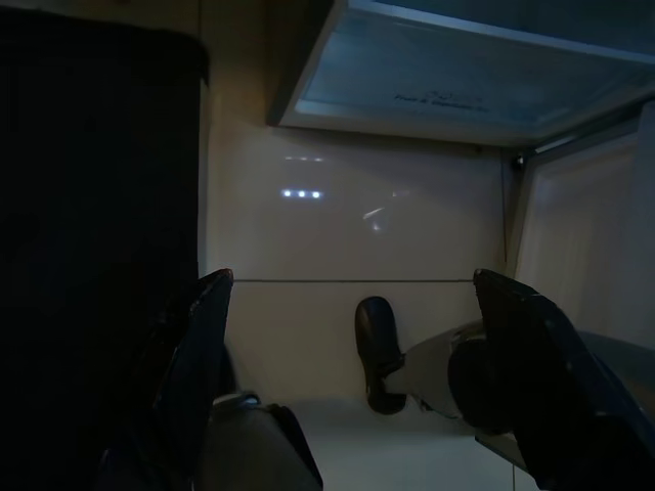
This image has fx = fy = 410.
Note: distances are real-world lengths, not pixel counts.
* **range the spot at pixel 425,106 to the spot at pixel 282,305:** 36.2 cm
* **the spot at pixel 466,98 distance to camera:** 57.7 cm
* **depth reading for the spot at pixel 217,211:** 60.6 cm
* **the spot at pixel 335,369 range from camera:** 63.9 cm
